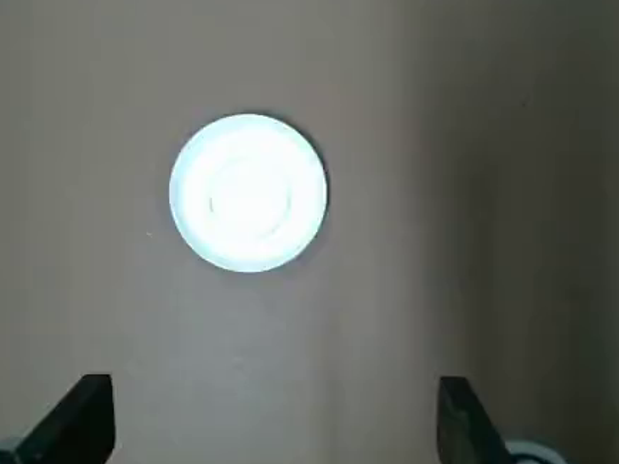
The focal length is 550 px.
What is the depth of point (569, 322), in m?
0.647
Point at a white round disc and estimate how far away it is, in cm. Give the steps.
Pixel: (246, 180)
Opposite edges: (248, 114), (248, 271)
Size in pixels = 271 - 114 = 157 px
Actual size ≈ 18.5 cm
Distance = focal length * actual size / size in pixels = 550 * 18.5 / 157 = 64.8 cm
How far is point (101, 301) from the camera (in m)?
0.677
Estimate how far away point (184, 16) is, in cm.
66.6
